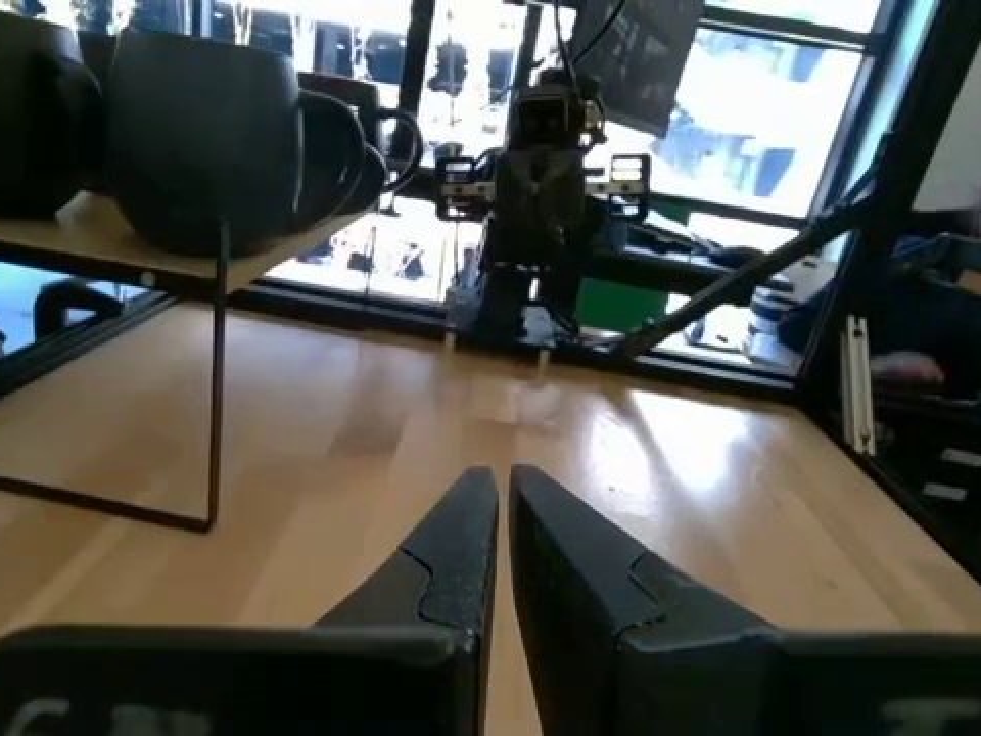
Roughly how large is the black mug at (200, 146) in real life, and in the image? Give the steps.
True span ≈ 13.4 cm
Edges: (106, 132), (359, 171)
Apparent span = sqrt((359 - 106)^2 + (171 - 132)^2) = 256 px
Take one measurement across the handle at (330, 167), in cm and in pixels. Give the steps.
True span ≈ 6.5 cm
Edges: (329, 214), (332, 98)
Apparent span = sqrt((332 - 329)^2 + (214 - 98)^2) = 116 px
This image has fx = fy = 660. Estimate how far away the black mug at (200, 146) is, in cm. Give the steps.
Distance from the camera = focal length * true span / apparent span = 660 * 13.4 / 256 = 34.5 cm
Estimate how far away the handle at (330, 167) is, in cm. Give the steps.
Distance from the camera = focal length * true span / apparent span = 660 * 6.5 / 116 = 37.0 cm
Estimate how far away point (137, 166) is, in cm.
33.1
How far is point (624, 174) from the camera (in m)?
0.566
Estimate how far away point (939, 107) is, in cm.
62.7
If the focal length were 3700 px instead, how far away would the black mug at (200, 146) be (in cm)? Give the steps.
Distance from the camera = focal length * true span / apparent span = 3700 * 13.4 / 256 = 193.7 cm
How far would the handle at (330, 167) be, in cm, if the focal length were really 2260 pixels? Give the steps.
Distance from the camera = focal length * true span / apparent span = 2260 * 6.5 / 116 = 126.6 cm
